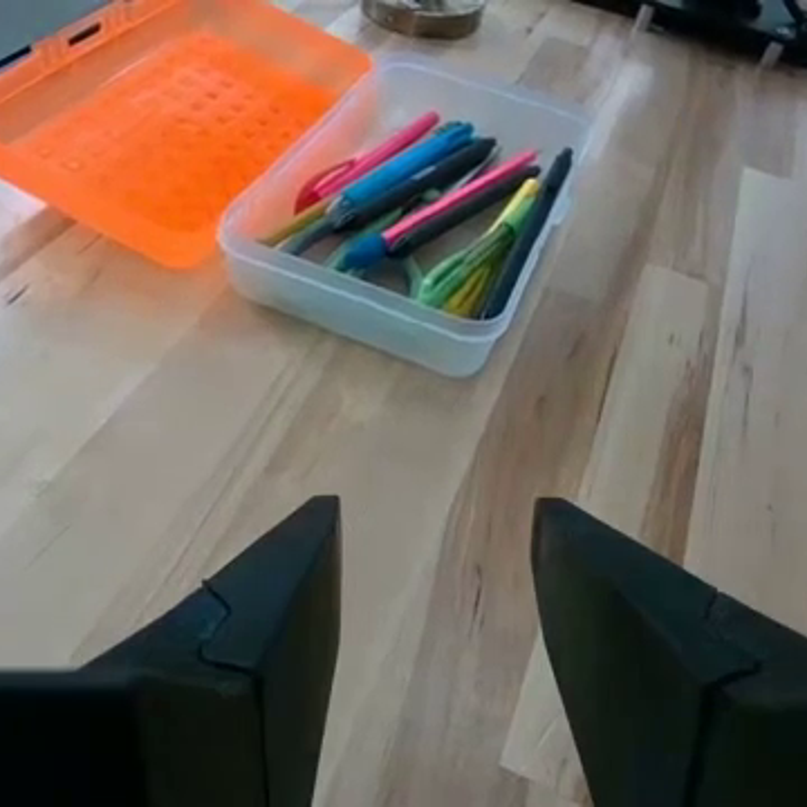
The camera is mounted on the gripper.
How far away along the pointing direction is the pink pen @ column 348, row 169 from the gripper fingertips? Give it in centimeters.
31.2
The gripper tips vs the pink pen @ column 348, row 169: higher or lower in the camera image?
lower
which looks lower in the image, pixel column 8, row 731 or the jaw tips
pixel column 8, row 731
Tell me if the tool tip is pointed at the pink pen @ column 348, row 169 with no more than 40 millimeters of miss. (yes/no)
no
